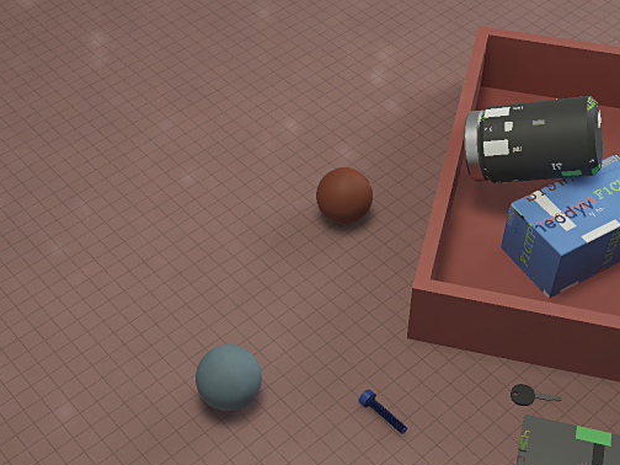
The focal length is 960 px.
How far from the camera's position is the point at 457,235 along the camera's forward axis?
95.8cm

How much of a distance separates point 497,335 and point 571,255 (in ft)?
0.337

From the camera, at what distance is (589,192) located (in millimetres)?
906

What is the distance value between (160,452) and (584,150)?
46.3cm

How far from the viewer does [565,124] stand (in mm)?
879

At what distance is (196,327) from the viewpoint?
89.1 centimetres

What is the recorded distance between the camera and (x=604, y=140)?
3.431 feet

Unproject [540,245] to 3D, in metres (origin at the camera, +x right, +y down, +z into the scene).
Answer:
(0.212, 0.012, 0.879)

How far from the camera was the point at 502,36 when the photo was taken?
1.053 meters

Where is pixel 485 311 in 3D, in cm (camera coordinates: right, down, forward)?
(15.1, 6.8, 82.1)

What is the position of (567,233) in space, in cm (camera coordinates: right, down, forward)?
(23.5, 0.1, 87.2)

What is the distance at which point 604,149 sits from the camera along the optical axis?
1037 mm

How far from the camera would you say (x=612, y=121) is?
106.7 centimetres

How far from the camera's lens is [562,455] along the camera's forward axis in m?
0.796
